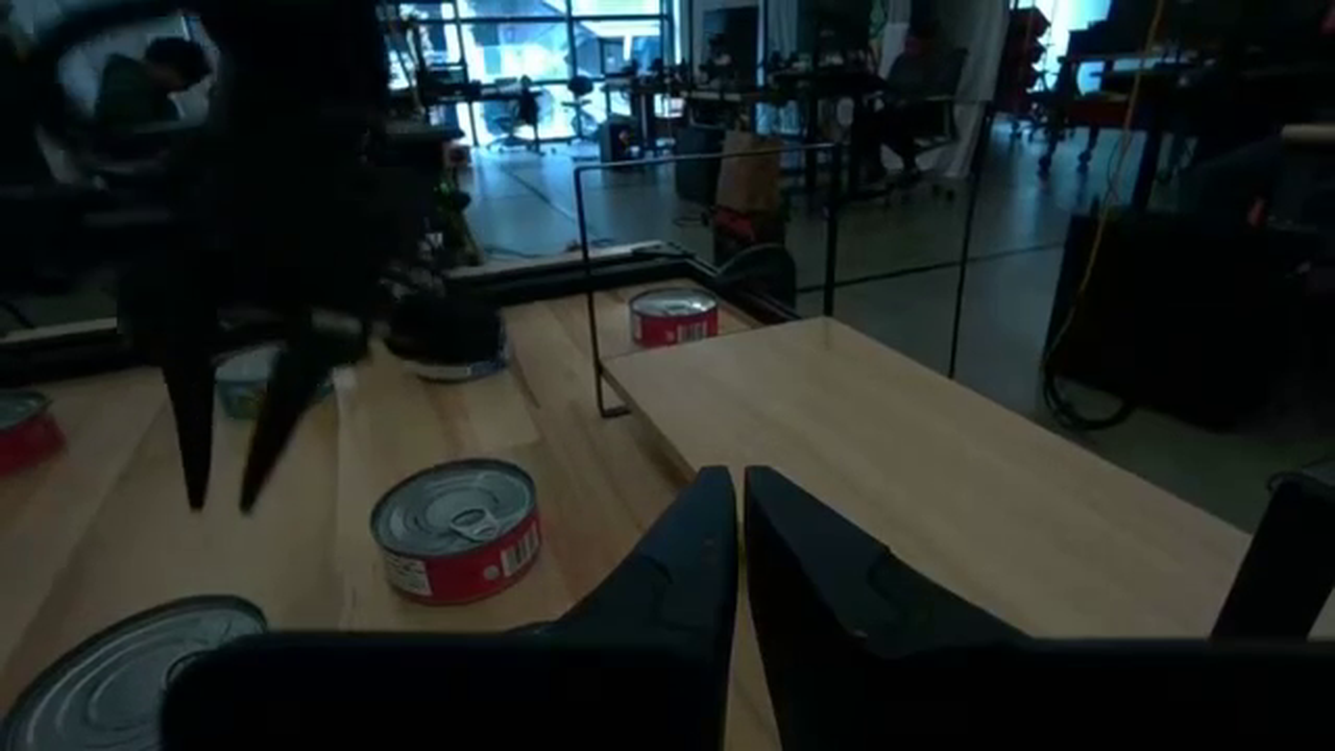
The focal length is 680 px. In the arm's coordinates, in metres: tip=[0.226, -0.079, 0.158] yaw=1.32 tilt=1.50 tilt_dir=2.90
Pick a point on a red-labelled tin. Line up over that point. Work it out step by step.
Red-labelled tin: at (453, 528)
Going straight down, the gripper lands: below the image
Error right in the image ≈ -0.128 m
Error up in the image ≈ 0.186 m
Image right, in the arm's axes = (cos(yaw), sin(yaw)) = (cos(1.32), sin(1.32)) = (0.248, 0.969)
Image up, in the arm's axes = (-sin(yaw), cos(yaw)) = (-0.969, 0.248)
Move = error right × image right + error up × image up = -0.128 × (0.248, 0.969) + 0.186 × (-0.969, 0.248) = (-0.212, -0.078) m
Target = tip + move = (0.226, -0.079) + (-0.212, -0.078) = (0.014, -0.157) m
Length of the move = √((-0.212)² + (-0.078)²) = 0.226 m
Already lined up (within 0.02 m)? 0.226 ≥ 0.02, so no
